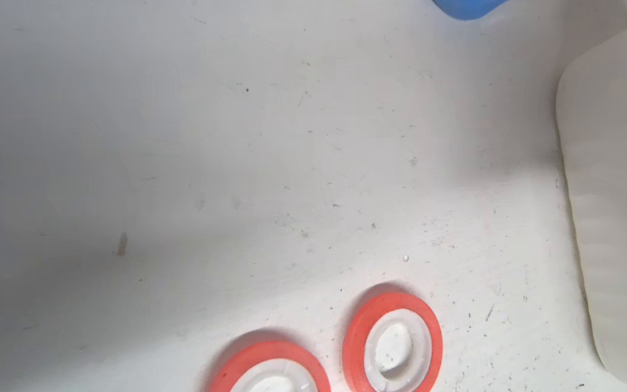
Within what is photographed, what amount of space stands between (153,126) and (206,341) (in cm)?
8.1

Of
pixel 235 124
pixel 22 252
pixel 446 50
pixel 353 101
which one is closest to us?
pixel 22 252

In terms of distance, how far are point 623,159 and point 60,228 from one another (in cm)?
27.1

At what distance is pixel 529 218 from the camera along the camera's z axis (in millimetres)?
246

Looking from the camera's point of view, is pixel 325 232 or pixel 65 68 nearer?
pixel 65 68

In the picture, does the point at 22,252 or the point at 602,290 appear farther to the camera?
the point at 602,290

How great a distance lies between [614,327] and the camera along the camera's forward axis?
233 millimetres

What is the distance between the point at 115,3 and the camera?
6.90 inches

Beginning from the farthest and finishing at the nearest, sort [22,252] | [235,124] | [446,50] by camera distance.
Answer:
[446,50] > [235,124] > [22,252]

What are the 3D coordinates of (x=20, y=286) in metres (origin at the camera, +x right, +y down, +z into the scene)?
(-0.094, 0.029, 0.154)

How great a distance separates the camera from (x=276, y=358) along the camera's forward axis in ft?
0.57

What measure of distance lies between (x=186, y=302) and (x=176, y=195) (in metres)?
0.04

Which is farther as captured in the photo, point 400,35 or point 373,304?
point 400,35

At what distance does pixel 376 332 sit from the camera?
0.631ft

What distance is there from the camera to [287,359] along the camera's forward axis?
0.574 ft

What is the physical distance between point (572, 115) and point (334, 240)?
7.07 inches

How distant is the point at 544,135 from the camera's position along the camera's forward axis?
260 mm

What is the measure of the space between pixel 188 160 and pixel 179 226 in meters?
0.03

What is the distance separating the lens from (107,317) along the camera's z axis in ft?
0.53

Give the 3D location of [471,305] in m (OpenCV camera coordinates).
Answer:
(0.091, 0.059, 0.221)

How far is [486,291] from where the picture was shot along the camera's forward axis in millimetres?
226

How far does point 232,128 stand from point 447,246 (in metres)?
0.12

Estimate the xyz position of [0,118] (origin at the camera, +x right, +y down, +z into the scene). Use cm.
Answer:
(-10.0, -2.3, 15.8)
